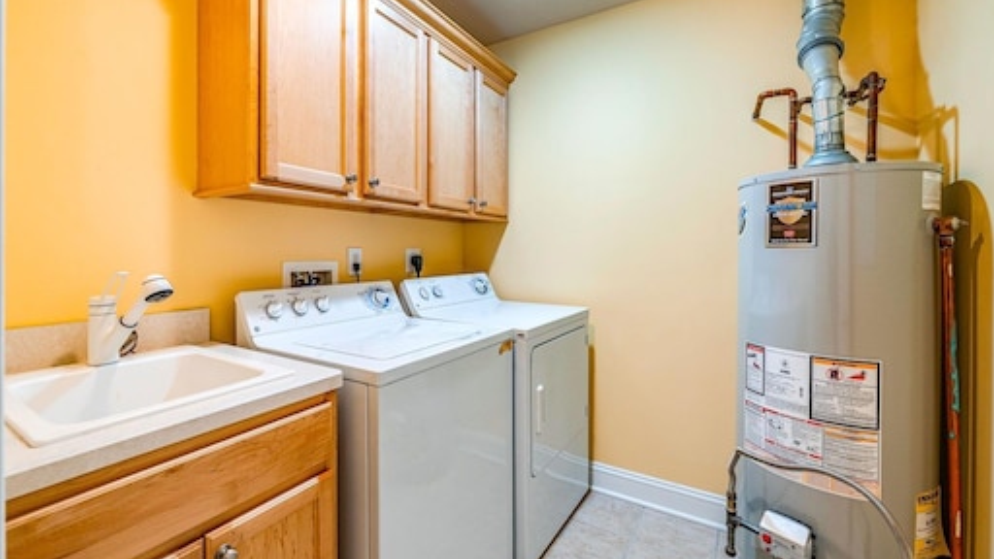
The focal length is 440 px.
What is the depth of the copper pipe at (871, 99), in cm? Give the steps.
Edge pixels: (877, 71), (866, 161)
Physical span ≈ 31.7 cm
Span in the image = √((877 - 866)² + (161 - 71)²) = 91 px
Depth = focal length × physical span / span in the image = 440 × 31.7 / 91 = 153.3 cm
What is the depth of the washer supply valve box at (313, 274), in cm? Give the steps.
Edge pixels: (282, 274), (337, 273)
Physical span ≈ 22.7 cm
Span in the image = √((337 - 282)² + (274 - 273)²) = 55 px
Depth = focal length × physical span / span in the image = 440 × 22.7 / 55 = 181.6 cm
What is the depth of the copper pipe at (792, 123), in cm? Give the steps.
Edge pixels: (796, 91), (788, 168)
Physical span ≈ 30.5 cm
Span in the image = √((796 - 788)² + (168 - 91)²) = 77 px
Depth = focal length × physical span / span in the image = 440 × 30.5 / 77 = 174.3 cm
